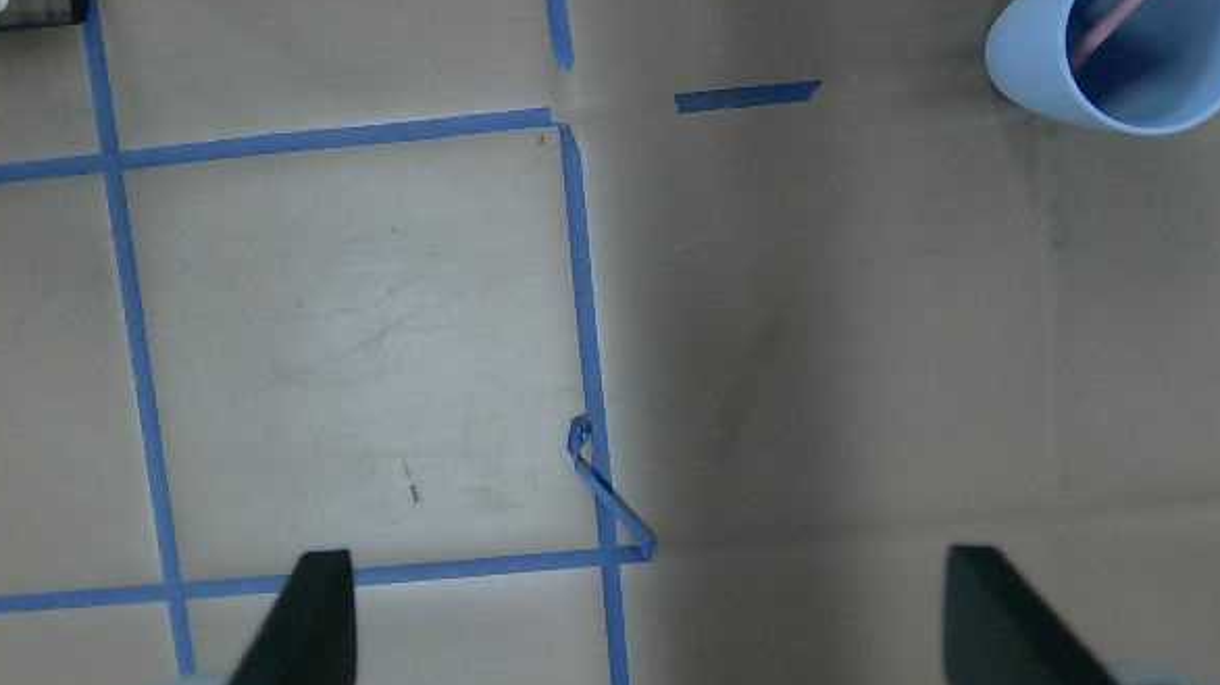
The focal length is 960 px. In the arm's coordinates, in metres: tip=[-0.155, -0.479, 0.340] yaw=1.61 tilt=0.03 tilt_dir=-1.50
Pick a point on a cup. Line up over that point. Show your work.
Cup: pixel (1164, 73)
Going straight down, the gripper lands at: (625, 252)
Offset right in the image ≈ 0.234 m
Offset up in the image ≈ 0.087 m
Image right, in the arm's axes = (cos(yaw), sin(yaw)) = (cos(1.61), sin(1.61)) = (-0.039, 0.999)
Image up, in the arm's axes = (-sin(yaw), cos(yaw)) = (-0.999, -0.039)
Move = offset right × image right + offset up × image up = 0.234 × (-0.039, 0.999) + 0.087 × (-0.999, -0.039) = (-0.096, 0.230) m
Target = tip + move = (-0.155, -0.479) + (-0.096, 0.230) = (-0.251, -0.249) m
Distance to move = √((-0.096)² + 0.230²) = 0.249 m
Lined up before the move (within 0.02 m)? 0.249 ≥ 0.02, so no
